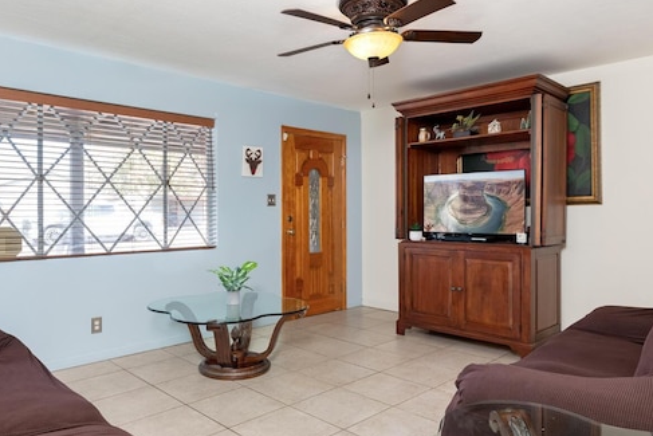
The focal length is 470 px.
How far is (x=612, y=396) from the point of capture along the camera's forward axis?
4.54 feet

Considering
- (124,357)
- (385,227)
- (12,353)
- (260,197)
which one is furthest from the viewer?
(385,227)

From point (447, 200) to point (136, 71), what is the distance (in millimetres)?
2862

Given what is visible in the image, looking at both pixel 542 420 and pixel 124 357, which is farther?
pixel 124 357

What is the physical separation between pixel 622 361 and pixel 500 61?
2.45 meters

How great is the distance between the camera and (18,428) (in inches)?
57.2

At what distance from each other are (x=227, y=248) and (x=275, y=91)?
1.62 meters

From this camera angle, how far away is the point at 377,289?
18.3 feet

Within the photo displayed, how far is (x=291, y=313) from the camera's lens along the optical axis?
10.7 feet

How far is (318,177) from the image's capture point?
5.26 meters

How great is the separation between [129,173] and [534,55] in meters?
3.27

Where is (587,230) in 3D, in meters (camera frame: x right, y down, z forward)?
(2.16, 0.10, 4.10)

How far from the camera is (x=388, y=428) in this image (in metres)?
2.52

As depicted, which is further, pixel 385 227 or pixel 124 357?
pixel 385 227

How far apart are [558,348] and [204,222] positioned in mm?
2886

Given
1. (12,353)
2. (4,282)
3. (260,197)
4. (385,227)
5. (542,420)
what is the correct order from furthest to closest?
1. (385,227)
2. (260,197)
3. (4,282)
4. (12,353)
5. (542,420)

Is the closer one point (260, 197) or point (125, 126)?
point (125, 126)

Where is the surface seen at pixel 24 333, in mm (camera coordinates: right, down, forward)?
(-2079, 794, 3143)

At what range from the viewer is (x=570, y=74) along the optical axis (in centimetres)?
417

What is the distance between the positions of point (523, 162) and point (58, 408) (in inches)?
157

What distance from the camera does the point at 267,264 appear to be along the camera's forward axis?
15.3 feet

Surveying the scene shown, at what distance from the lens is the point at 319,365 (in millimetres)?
3534

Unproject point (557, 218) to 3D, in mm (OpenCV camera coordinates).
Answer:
(1864, -1, 3993)
